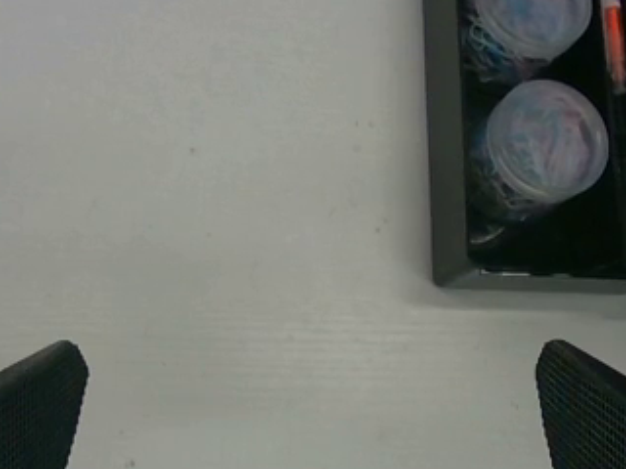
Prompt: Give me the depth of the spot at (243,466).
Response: around 34.9 centimetres

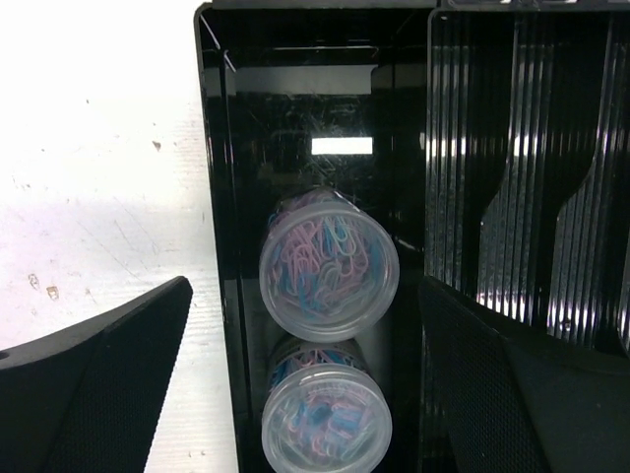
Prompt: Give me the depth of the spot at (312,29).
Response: around 16.3 centimetres

